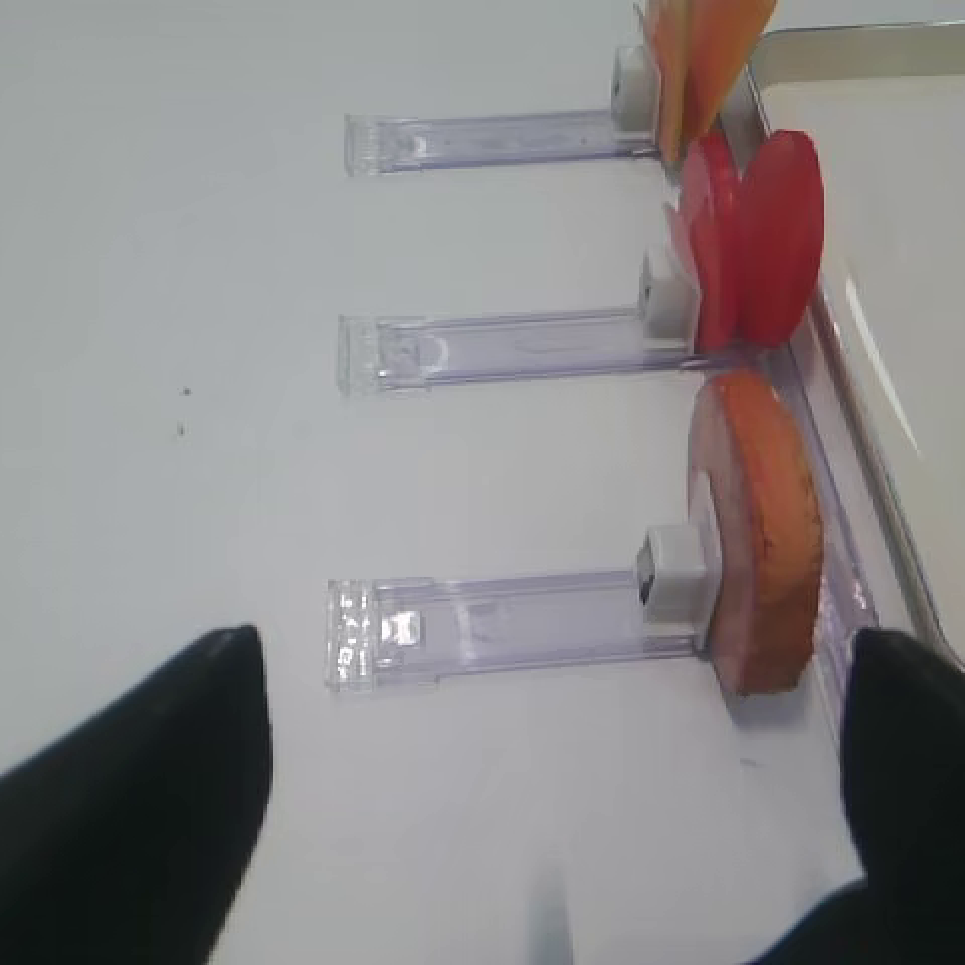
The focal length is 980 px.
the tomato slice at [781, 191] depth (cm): 36
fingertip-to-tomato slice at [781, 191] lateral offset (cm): 9 to the right
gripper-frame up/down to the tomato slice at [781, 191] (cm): 2 up
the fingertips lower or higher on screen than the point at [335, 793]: higher
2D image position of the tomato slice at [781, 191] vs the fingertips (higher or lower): higher
